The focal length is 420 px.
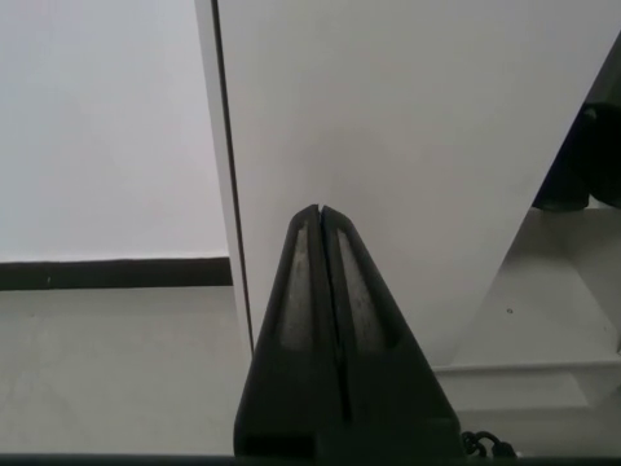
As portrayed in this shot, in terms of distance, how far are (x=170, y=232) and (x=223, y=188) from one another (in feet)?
1.36

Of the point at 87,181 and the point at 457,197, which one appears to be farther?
the point at 87,181

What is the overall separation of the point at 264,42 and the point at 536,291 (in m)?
0.54

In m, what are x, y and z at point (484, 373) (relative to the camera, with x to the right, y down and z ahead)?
(0.259, 0.210, 0.649)

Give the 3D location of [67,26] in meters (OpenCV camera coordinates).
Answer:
(-0.273, -0.233, 0.463)

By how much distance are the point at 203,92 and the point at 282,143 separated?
29.5 cm

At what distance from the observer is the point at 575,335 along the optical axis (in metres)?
0.56

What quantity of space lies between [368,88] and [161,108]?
1.187 feet

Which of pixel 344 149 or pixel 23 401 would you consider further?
pixel 23 401

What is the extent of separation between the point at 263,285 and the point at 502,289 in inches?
15.45

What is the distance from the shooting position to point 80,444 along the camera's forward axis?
55.4 cm

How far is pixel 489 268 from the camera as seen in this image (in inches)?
15.42

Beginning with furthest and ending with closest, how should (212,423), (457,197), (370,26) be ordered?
1. (212,423)
2. (457,197)
3. (370,26)

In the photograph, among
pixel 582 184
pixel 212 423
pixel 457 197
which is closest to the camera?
pixel 457 197

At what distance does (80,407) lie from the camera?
0.59 metres

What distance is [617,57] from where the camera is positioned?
1.803 ft

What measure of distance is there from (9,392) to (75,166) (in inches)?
13.88

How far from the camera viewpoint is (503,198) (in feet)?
1.11

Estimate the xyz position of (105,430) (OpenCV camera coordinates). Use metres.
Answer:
(-0.286, 0.275, 0.570)

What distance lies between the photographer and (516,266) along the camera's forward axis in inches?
25.15

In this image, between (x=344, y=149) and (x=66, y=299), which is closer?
(x=344, y=149)

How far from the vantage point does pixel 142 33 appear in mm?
474

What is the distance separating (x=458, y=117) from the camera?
282mm
